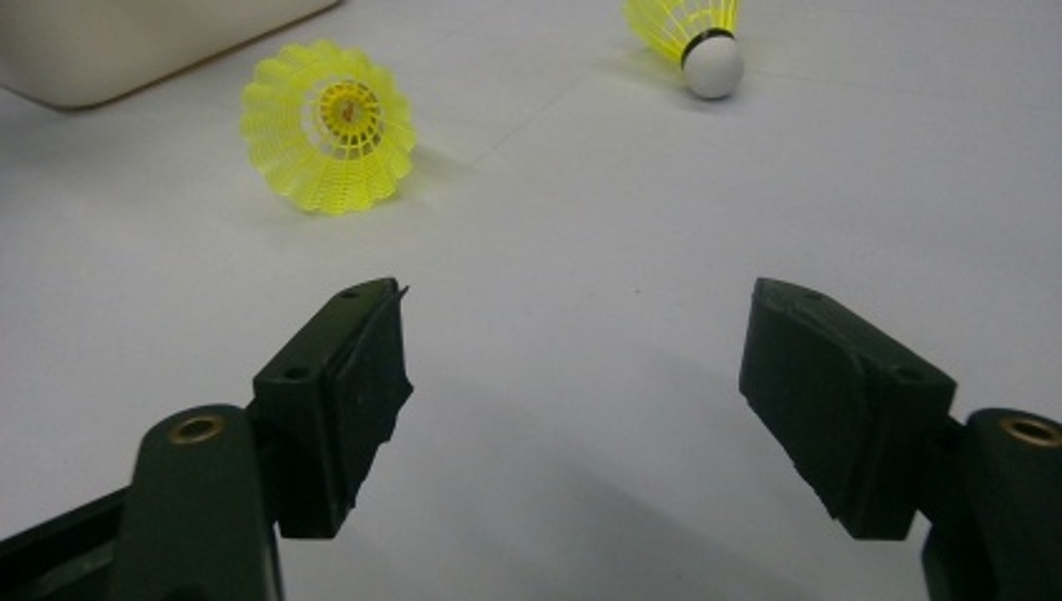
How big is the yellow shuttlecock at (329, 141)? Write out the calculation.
Actual size ~ 6.3 cm
Edge pixels: (313, 44), (341, 212)
Size in pixels = sqrt((341 - 313)**2 + (212 - 44)**2) = 170 px
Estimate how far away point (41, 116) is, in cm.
33.0
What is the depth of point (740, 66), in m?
0.245
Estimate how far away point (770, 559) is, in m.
0.113
